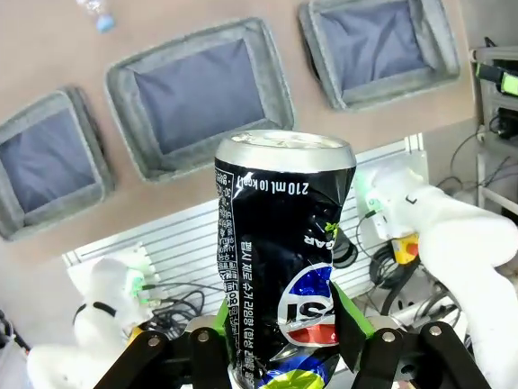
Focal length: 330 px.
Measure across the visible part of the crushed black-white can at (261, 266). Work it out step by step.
Actual size ≈ 4.3 cm
Edge pixels: (218, 266), (332, 266)
Size in pixels = 332 - 218 = 114 px
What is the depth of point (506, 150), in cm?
147.1
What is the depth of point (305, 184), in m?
0.104
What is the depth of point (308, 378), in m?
0.123
